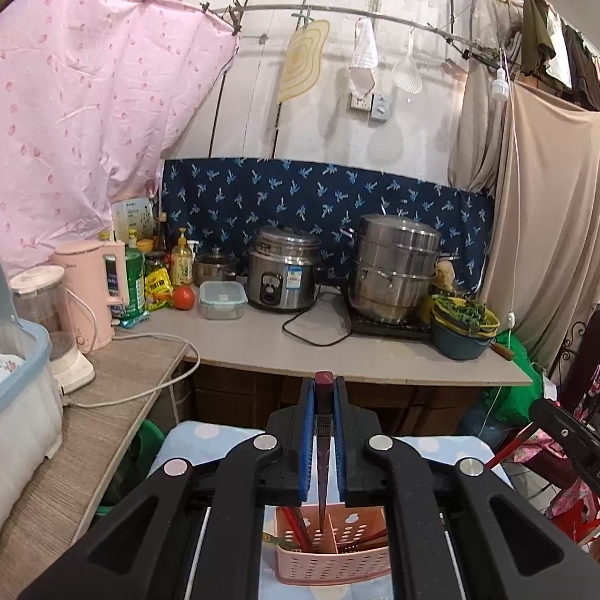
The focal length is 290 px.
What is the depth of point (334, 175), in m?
1.061
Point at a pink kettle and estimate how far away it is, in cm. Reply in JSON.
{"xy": [94, 291], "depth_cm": 51.2}
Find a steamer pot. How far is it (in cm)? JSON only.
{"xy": [394, 269], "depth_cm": 84.4}
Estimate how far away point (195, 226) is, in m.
1.140
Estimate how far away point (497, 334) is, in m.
1.135
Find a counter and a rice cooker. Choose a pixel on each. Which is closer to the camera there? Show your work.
Counter: at (275, 343), depth ≈ 79.0 cm
Rice cooker: at (282, 269), depth ≈ 90.7 cm
Compare the depths: 79.0 < 90.7
Answer: counter
